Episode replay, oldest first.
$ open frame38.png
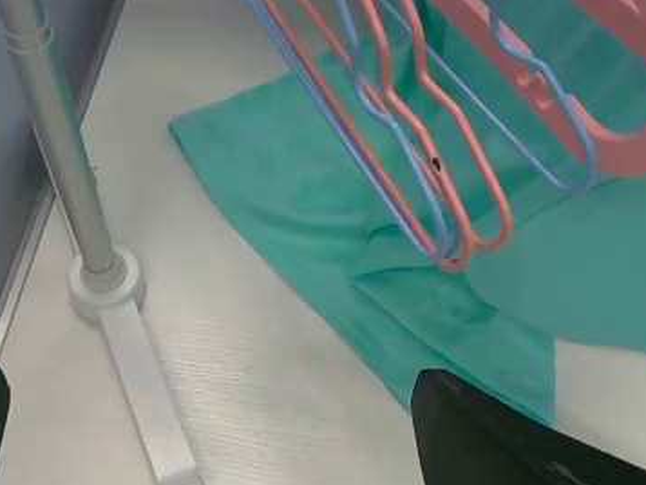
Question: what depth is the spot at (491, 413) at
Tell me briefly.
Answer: Around 4.4 in.

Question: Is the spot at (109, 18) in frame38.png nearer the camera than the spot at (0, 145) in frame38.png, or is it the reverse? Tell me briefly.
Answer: The spot at (0, 145) in frame38.png is nearer.

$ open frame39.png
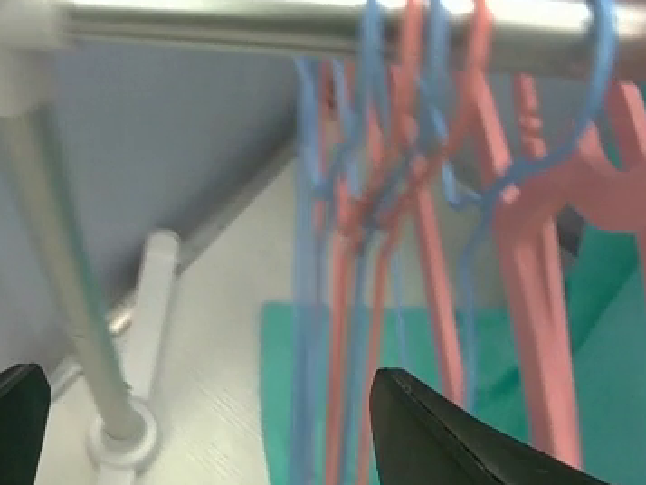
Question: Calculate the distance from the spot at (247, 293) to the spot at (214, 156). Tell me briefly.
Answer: Close to 5.1 in.

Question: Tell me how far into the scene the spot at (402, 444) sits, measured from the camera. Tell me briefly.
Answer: The spot at (402, 444) sits about 4.8 in away.

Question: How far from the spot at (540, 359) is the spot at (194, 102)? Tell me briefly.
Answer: About 15.0 in.

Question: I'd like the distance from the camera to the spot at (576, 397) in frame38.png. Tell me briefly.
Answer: That's 20.8 in.

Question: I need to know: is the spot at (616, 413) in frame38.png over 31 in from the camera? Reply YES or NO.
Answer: NO

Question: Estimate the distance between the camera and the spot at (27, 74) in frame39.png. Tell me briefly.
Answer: Around 6.9 in.

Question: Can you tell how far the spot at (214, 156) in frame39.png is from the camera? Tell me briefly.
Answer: 25.3 in.

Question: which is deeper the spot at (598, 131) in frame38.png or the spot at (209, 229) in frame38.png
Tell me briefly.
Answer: The more distant is the spot at (209, 229) in frame38.png.

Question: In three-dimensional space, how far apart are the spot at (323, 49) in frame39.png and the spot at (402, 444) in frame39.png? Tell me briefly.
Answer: ~4.1 in

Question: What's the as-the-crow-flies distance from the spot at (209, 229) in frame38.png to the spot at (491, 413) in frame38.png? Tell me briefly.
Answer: Roughly 19.2 in.

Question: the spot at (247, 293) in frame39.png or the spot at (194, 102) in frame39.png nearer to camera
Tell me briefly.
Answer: That's the spot at (194, 102) in frame39.png.

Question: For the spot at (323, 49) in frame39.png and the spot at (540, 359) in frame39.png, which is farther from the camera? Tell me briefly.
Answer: The farther one is the spot at (540, 359) in frame39.png.

